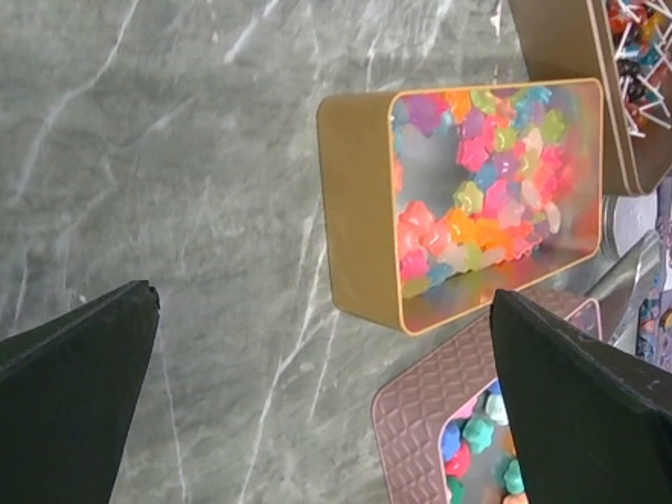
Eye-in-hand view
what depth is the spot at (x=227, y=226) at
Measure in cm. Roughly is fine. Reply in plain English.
Roughly 27cm from the viewpoint.

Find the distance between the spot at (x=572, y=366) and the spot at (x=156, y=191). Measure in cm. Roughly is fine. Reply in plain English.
Just about 19cm.

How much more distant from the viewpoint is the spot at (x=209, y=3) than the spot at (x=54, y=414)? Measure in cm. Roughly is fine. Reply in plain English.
15cm, approximately.

